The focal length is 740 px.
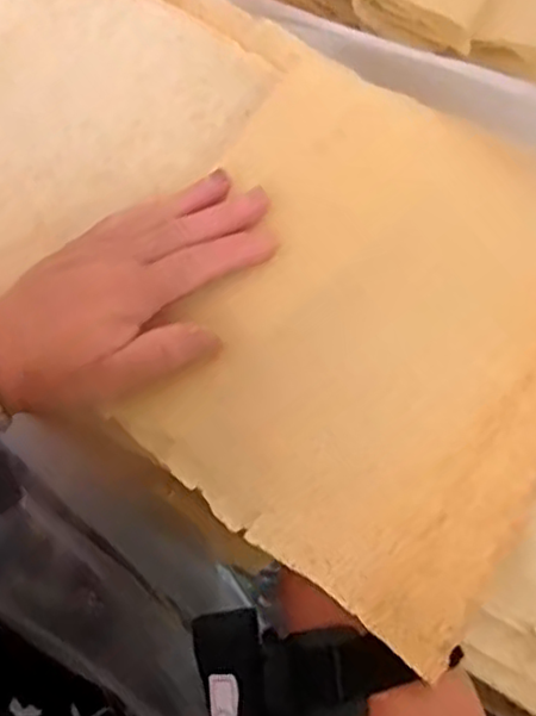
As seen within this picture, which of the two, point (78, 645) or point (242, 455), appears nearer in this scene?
point (242, 455)

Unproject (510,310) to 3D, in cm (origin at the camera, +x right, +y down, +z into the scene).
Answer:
(13.2, -2.7, 40.3)

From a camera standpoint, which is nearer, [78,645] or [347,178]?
[347,178]

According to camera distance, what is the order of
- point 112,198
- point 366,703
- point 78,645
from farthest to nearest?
point 78,645, point 112,198, point 366,703

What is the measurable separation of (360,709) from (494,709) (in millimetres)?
242

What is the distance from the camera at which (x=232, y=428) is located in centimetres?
36.2

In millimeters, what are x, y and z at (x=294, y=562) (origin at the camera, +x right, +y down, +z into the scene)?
(11, 86, 324)

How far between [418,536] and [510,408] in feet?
0.28

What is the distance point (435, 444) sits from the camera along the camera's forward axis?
0.36 metres

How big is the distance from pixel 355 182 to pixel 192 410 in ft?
0.52

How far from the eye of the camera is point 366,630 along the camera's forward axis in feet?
1.04

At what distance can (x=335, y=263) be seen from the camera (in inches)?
15.54

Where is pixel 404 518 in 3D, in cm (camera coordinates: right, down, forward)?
(6.1, 7.1, 33.9)

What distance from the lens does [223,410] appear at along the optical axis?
1.210 feet

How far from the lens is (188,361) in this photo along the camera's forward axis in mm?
380

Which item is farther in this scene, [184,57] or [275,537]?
[184,57]

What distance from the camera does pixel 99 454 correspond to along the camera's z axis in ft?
1.77

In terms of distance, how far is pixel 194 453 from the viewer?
36.4cm

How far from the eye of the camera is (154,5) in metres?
0.49

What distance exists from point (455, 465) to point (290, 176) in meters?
0.19

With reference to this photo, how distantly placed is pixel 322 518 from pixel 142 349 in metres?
0.12

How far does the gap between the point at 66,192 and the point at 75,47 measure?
0.11m

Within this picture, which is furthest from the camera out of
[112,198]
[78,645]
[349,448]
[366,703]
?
[78,645]
